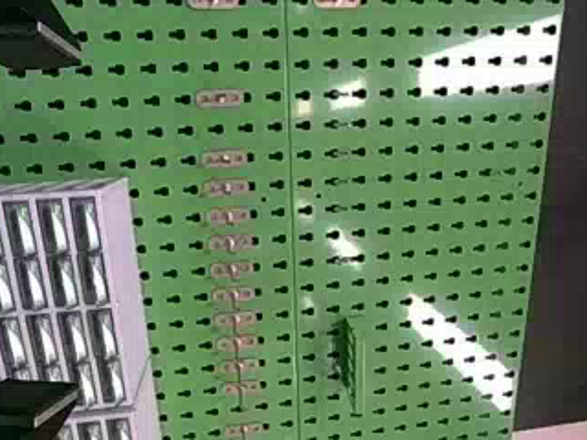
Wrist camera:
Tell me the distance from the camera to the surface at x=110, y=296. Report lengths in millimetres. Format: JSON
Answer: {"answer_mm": 533}
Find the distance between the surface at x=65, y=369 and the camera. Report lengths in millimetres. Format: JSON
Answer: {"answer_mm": 544}
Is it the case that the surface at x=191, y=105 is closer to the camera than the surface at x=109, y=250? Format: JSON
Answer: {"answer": false}
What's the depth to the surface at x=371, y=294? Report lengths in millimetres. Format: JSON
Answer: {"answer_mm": 774}
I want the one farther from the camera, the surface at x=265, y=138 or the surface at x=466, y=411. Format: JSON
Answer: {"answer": "surface at x=466, y=411"}
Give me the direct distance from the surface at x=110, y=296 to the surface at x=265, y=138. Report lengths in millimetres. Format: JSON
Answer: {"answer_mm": 347}
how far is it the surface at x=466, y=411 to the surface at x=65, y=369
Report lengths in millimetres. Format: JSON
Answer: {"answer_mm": 809}
